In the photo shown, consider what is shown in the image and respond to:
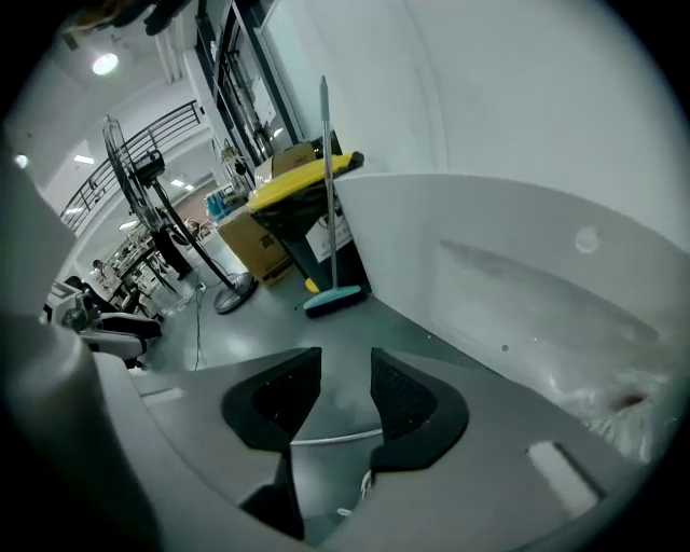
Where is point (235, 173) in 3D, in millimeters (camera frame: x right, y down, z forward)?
(-2167, -1947, 2536)

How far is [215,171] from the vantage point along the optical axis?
2.959m

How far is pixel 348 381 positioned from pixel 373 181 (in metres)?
0.572

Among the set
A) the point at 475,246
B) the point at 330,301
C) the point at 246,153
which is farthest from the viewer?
the point at 246,153

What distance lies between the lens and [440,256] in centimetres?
29.3

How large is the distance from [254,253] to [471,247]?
1005mm

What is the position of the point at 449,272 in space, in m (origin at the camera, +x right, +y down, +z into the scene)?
(0.213, 0.001, 0.301)

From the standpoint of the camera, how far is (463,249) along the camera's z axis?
24.2cm

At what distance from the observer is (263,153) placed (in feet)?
5.590

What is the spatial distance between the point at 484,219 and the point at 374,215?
0.233 m

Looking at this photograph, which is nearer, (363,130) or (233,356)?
(363,130)

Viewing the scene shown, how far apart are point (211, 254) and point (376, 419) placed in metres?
3.218

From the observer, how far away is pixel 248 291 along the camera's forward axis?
1022 mm

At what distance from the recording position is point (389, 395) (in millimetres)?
76

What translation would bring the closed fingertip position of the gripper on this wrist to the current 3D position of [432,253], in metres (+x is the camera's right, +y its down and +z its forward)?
(0.183, -0.089, 0.198)

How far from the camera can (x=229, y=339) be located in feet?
2.563

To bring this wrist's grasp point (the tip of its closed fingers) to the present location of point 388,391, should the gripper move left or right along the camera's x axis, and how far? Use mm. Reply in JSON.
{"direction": "right", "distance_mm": 31}

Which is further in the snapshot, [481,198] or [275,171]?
[275,171]

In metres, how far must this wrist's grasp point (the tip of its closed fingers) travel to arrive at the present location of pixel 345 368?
0.497

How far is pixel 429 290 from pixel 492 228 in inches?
9.33

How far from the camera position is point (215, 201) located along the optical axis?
2653 millimetres

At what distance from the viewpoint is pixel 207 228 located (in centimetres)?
398.0

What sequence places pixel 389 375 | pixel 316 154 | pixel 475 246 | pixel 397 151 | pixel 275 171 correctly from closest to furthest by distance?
pixel 389 375 → pixel 475 246 → pixel 397 151 → pixel 275 171 → pixel 316 154

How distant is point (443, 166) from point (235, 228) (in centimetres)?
95.2

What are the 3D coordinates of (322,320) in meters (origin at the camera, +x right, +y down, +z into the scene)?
(-0.102, 0.218, 0.701)

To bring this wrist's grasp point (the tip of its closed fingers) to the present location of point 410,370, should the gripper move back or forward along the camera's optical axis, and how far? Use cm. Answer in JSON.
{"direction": "back", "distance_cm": 4.0}

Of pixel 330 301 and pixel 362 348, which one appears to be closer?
pixel 362 348
